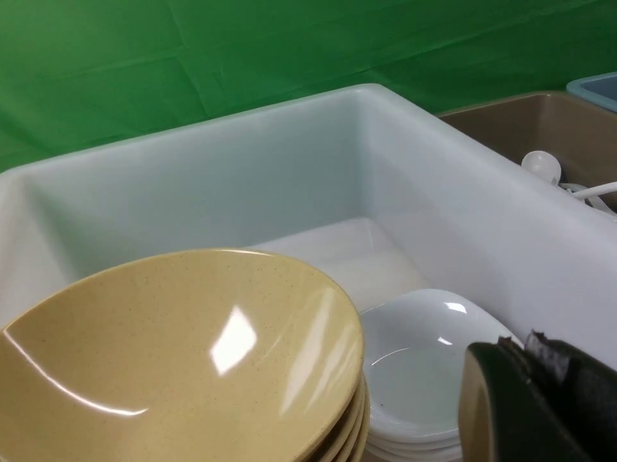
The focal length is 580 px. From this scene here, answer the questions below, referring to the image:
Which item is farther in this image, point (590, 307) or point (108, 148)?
point (108, 148)

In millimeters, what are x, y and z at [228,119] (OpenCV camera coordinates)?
(-83, -117, 604)

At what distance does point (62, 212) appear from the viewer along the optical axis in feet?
1.876

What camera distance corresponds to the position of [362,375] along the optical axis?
0.315 metres

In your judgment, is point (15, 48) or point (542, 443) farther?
point (15, 48)

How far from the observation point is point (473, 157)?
445 mm

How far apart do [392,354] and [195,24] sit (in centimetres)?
39.0

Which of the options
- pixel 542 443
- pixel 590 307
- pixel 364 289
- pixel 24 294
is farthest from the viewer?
pixel 364 289

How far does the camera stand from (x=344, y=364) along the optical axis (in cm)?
31.3

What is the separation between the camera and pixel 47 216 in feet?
1.861

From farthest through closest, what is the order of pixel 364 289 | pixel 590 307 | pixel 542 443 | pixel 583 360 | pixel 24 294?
pixel 364 289, pixel 24 294, pixel 590 307, pixel 583 360, pixel 542 443

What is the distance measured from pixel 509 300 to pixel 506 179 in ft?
0.300

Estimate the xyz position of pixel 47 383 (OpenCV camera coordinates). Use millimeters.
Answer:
(-161, 94, 354)

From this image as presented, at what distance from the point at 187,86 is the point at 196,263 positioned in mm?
294

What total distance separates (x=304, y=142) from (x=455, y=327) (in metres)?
0.279

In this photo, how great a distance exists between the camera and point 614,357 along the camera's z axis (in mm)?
332

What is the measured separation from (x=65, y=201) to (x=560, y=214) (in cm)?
44.6

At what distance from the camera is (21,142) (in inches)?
24.93

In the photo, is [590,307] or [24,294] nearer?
[590,307]

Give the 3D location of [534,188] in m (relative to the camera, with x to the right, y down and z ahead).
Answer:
(0.148, -0.028, 0.386)

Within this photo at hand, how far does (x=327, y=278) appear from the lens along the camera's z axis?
14.09 inches

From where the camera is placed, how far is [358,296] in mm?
550

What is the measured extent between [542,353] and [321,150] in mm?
535
